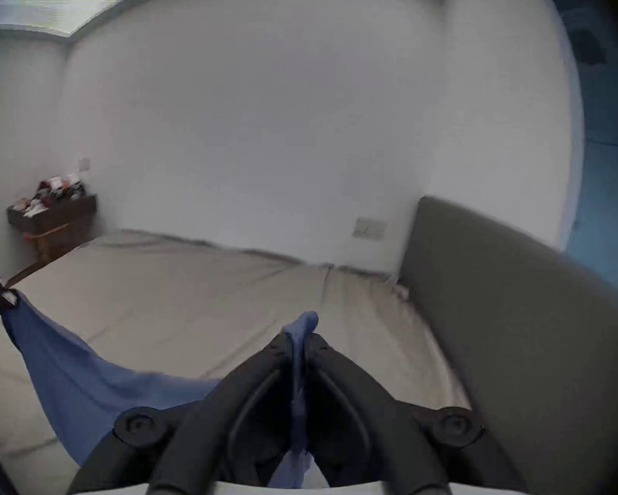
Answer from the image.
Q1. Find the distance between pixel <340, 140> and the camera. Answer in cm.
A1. 104.1 centimetres

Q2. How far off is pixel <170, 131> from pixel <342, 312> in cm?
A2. 136.3 centimetres

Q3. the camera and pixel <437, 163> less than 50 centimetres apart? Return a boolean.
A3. False

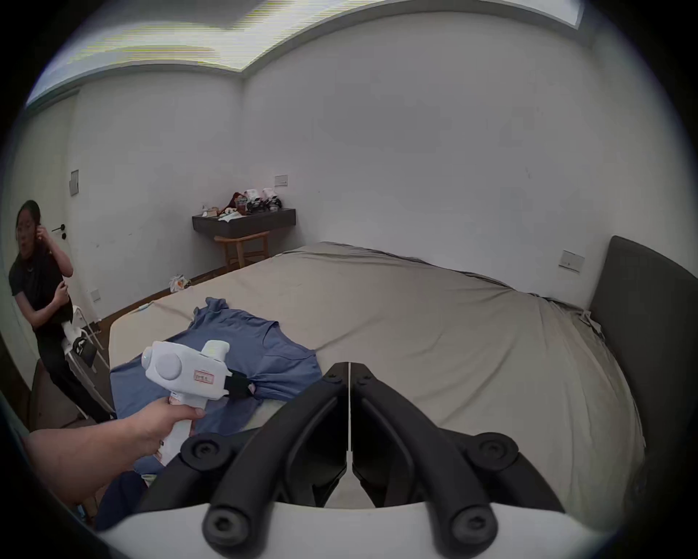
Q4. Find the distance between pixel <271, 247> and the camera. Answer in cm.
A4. 196.9 centimetres

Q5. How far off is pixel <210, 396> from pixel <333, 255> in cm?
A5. 107.1 centimetres

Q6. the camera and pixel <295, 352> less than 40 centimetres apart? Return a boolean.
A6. False

